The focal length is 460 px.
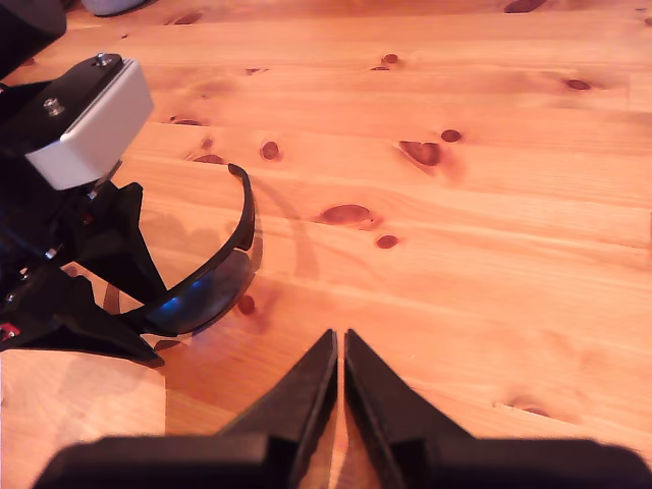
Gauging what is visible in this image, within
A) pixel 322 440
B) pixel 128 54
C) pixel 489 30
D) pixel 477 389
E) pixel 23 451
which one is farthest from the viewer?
pixel 128 54

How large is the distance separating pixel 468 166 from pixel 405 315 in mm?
127

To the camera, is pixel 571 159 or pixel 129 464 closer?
pixel 129 464

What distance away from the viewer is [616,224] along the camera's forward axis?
10.83 inches

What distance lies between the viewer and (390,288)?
0.284 metres

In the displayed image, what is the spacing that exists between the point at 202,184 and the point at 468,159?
8.46 inches

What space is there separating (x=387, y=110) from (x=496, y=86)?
0.090m

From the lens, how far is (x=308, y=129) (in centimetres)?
40.2

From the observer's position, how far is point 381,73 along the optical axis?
427 millimetres

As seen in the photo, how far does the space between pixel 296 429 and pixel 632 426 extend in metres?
0.199

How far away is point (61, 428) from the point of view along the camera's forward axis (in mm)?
277

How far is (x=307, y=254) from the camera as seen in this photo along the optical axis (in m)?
0.315

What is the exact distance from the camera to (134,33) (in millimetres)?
614

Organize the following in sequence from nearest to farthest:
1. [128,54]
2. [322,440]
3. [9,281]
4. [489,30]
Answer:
[322,440] → [9,281] → [489,30] → [128,54]

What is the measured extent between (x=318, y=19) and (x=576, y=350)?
44.4 cm

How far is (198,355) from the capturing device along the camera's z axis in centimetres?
28.6

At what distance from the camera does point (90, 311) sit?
0.761 ft

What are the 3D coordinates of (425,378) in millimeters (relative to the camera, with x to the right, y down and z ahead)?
(49, 70, 245)

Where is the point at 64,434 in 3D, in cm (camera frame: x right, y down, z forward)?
(-15.9, 11.1, 27.4)

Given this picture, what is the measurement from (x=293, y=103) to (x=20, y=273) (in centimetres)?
28.6

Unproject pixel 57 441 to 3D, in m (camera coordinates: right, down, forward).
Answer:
(-0.162, 0.114, 0.272)

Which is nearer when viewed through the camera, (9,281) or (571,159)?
(9,281)

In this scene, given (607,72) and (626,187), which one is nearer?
(626,187)
